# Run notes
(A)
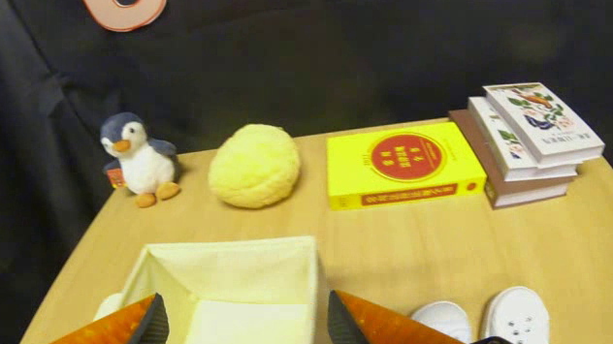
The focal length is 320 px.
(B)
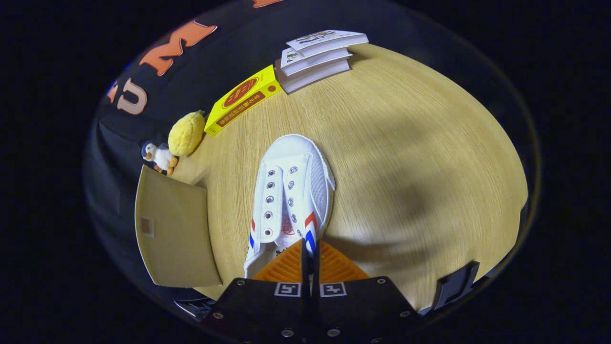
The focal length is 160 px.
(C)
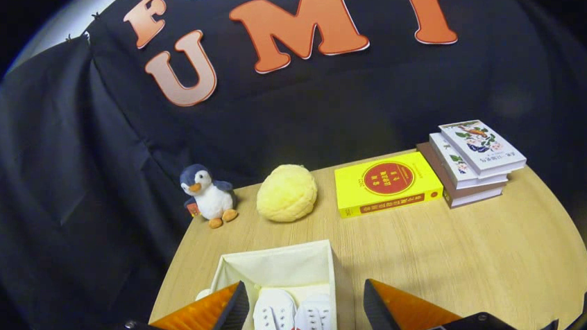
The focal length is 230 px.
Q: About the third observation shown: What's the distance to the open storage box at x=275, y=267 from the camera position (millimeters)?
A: 331
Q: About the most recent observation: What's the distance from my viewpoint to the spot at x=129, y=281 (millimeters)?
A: 679
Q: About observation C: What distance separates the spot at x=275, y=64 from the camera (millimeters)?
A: 654
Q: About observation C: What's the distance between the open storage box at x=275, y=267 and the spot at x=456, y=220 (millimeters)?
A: 398
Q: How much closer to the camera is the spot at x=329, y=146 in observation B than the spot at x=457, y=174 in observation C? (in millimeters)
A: 225
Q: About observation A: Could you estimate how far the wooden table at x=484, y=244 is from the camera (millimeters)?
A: 399
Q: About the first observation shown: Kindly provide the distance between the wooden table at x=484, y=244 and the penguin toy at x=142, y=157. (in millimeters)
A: 643
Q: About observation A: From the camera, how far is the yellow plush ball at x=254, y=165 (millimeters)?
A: 501
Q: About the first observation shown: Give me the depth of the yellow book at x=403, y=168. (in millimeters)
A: 515
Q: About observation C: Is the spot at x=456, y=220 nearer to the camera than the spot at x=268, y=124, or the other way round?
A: spot at x=456, y=220
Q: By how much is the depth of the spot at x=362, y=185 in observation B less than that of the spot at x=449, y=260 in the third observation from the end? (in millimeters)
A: 233
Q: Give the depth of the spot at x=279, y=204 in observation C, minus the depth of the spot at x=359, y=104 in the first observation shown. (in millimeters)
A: -215
